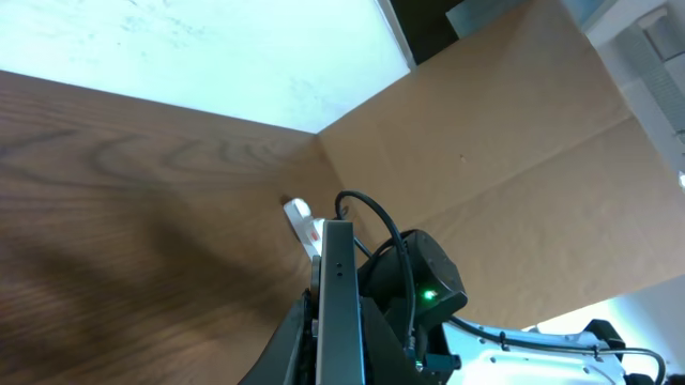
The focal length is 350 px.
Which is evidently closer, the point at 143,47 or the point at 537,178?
the point at 143,47

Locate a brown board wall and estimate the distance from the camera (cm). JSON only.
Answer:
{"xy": [483, 139], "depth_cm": 99.4}

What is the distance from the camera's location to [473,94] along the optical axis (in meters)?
0.992

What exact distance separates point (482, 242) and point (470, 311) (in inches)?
8.35

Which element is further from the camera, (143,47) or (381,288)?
(143,47)

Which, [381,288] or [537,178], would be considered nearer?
[381,288]

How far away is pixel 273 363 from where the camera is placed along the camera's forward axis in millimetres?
62

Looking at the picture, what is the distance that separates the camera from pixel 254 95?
69.0cm

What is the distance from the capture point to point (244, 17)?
464mm

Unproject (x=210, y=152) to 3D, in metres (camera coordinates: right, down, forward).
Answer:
(-0.232, -0.070, 0.598)

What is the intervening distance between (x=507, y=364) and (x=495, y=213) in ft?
2.429

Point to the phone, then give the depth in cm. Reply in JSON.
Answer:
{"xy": [303, 224], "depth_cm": 71.4}

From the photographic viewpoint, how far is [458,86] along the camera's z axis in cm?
100.3

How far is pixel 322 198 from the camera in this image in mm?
942

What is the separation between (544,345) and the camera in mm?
341

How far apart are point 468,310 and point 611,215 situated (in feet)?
1.505

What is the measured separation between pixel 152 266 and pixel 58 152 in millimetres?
154

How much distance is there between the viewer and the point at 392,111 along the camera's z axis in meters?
1.072

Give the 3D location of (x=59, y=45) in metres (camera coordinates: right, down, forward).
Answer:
(-0.299, -0.155, 0.360)
